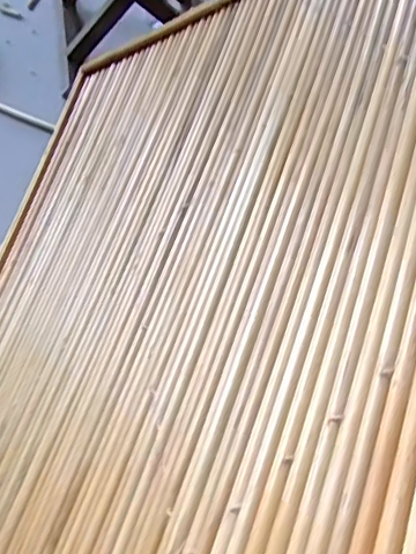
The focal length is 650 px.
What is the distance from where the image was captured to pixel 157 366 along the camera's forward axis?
0.290 m

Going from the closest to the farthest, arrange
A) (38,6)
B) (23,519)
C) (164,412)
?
(164,412) → (23,519) → (38,6)

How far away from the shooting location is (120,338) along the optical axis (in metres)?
0.331

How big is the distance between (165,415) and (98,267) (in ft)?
0.491

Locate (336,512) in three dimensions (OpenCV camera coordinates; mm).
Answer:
(35, 63, 178)

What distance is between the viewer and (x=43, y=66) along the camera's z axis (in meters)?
0.962

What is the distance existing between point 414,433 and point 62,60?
35.52 inches

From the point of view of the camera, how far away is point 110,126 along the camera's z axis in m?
0.489

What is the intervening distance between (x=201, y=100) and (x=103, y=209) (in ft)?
0.321

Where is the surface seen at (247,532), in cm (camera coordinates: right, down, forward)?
(1.2, 7.6, 19.9)

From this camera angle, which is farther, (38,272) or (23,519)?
(38,272)

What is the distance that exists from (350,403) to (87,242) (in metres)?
0.267

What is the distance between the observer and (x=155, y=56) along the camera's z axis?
0.499m

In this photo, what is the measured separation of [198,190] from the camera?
34.9 cm

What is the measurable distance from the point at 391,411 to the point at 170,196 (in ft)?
0.704

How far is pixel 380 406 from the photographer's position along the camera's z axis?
0.187 meters

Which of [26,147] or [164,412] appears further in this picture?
[26,147]

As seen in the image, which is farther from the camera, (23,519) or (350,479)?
(23,519)

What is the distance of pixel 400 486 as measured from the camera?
6.61 inches

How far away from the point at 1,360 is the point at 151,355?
0.553 ft

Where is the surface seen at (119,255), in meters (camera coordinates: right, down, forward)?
(-0.051, -0.013, 0.377)

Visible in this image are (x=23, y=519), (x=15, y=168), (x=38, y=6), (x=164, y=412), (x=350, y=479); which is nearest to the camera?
(x=350, y=479)

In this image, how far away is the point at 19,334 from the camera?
428mm
